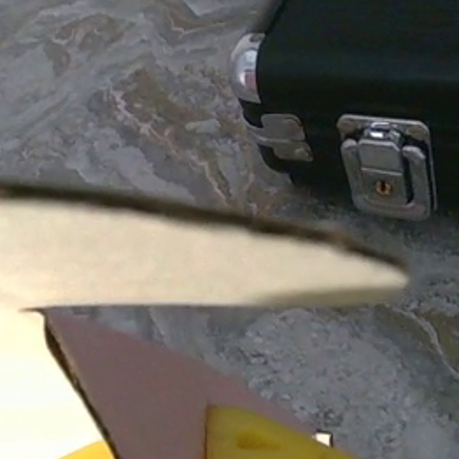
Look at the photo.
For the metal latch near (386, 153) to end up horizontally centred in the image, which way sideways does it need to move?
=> Left
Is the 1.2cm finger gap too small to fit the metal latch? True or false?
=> True
